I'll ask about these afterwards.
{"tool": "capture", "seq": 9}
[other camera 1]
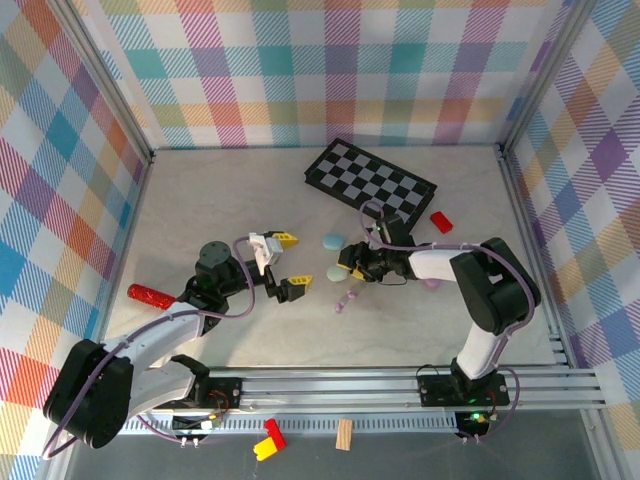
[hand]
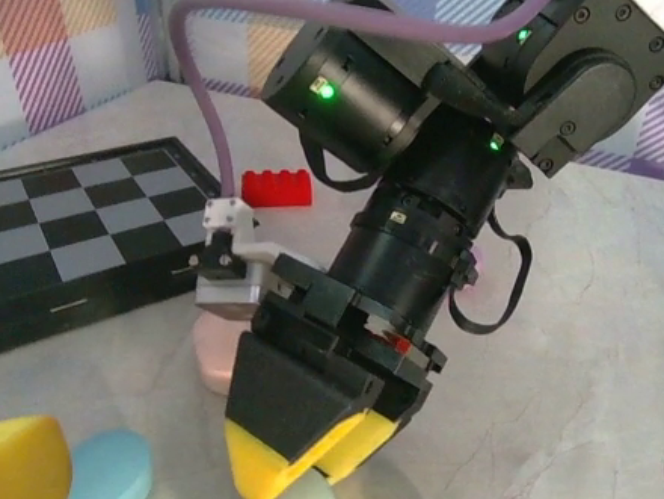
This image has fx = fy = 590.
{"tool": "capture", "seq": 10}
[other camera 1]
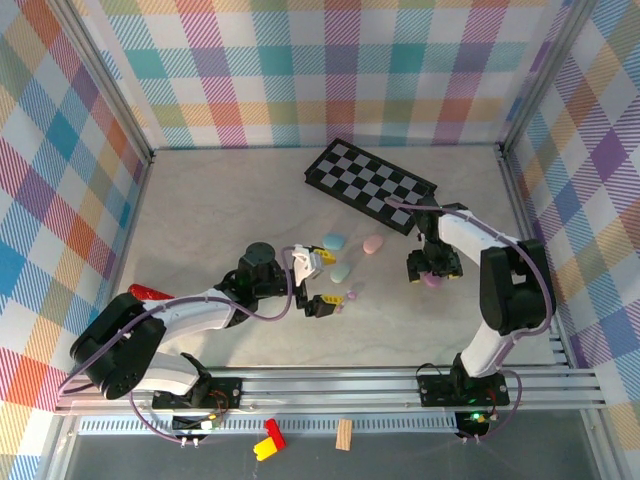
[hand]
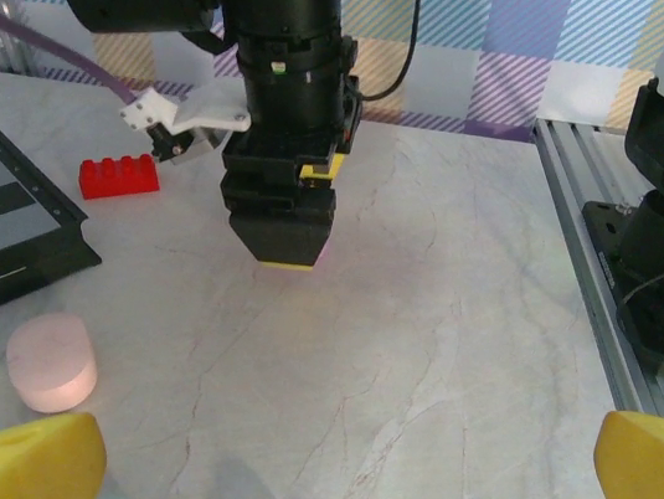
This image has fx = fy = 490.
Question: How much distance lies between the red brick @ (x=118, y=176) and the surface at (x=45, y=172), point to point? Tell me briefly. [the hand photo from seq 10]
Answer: About 9.0 cm.

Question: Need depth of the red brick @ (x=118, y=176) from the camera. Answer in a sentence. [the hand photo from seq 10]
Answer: I'd estimate 43.2 cm.

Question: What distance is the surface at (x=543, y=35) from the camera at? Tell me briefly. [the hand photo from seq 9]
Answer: Around 23.7 cm.

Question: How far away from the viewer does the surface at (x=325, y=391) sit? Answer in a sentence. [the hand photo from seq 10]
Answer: The depth is 28.5 cm.

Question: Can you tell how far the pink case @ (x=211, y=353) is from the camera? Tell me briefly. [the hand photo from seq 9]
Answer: Close to 35.8 cm.

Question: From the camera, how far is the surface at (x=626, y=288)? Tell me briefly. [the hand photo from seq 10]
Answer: Maybe 35.6 cm.

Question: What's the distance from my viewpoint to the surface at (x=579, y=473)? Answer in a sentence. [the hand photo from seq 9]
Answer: It's roughly 32.0 cm from the lens.

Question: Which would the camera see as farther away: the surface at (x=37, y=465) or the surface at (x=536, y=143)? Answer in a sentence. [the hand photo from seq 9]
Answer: The surface at (x=536, y=143) is deeper.

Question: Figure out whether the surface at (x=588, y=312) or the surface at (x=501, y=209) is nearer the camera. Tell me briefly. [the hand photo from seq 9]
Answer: The surface at (x=588, y=312), by the look of it.

